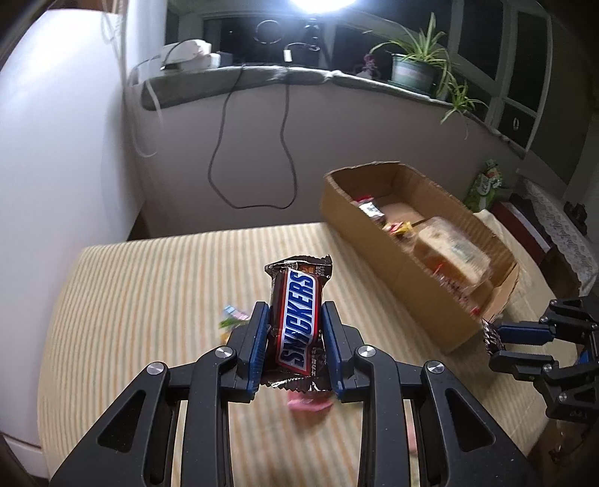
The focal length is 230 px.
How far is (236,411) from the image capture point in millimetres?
141

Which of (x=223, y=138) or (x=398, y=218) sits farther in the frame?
(x=223, y=138)

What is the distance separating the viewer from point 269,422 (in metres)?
0.137

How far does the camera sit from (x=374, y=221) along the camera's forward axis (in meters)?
0.219

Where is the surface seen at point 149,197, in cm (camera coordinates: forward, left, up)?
(52.0, 39.3, 13.9)

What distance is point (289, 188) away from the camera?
607mm

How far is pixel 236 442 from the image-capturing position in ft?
0.397

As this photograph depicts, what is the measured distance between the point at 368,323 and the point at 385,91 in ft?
1.809

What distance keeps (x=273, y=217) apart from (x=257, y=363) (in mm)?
595

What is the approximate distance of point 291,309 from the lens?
0.365ft

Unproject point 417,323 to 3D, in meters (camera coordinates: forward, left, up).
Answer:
(0.209, -0.128, -0.078)

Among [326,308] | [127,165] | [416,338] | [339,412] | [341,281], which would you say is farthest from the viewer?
[127,165]

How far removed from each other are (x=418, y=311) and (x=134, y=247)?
340 millimetres

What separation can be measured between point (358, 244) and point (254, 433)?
0.221m

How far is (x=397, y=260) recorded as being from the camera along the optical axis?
0.210 meters

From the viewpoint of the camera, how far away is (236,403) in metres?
0.146

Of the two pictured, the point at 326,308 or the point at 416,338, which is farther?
the point at 416,338

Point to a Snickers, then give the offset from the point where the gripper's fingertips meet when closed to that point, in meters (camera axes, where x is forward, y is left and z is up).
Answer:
[297,318], offset (-0.022, -0.001, 0.001)
